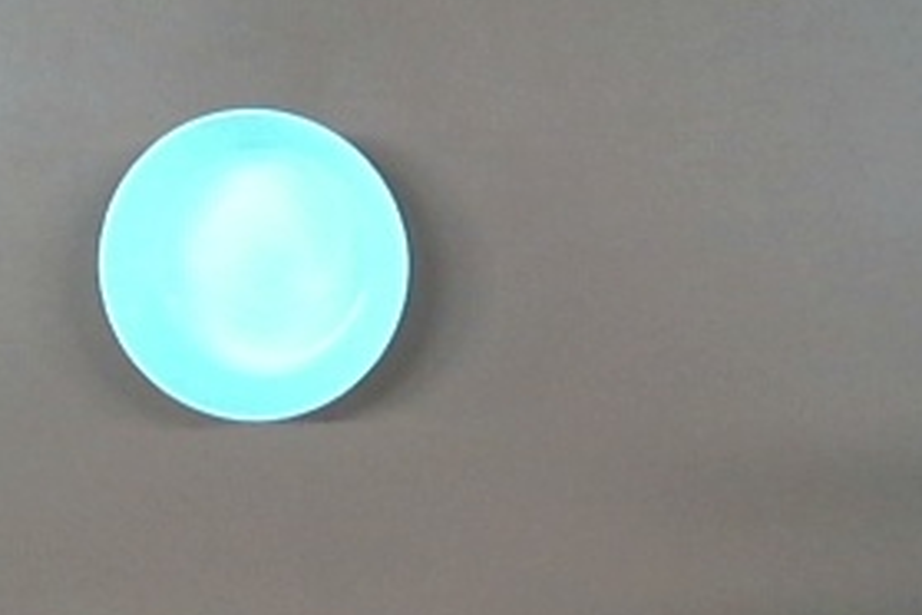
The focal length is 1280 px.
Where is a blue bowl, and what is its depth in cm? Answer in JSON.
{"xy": [252, 266], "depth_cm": 53.3}
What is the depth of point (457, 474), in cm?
54.6
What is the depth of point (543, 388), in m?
0.540
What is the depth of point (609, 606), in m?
0.551
